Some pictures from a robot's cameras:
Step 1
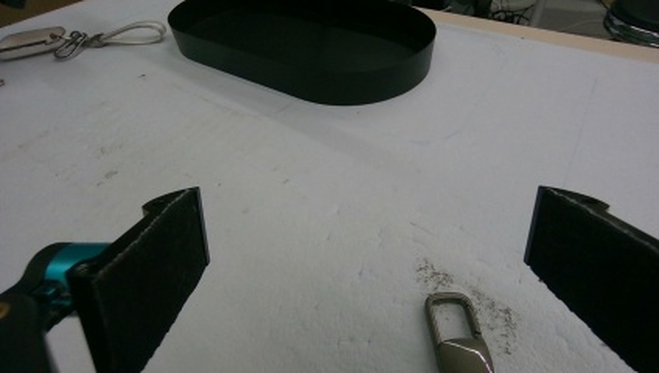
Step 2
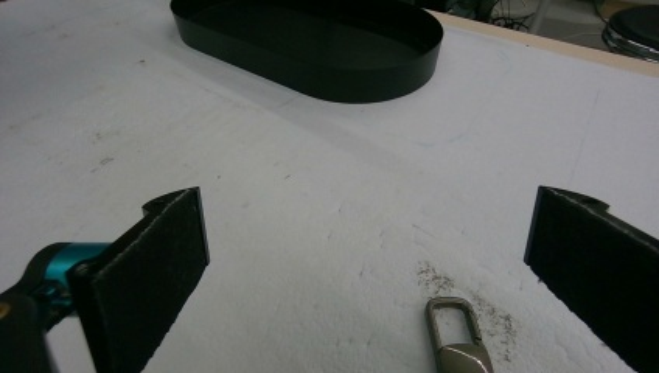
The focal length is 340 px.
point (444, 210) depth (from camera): 19.6 centimeters
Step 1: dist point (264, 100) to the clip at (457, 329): 22.5 centimeters
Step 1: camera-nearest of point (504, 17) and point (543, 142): Point (543, 142)
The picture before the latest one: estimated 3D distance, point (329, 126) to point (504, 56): 18.7 centimeters
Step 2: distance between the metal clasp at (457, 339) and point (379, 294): 3.8 centimeters
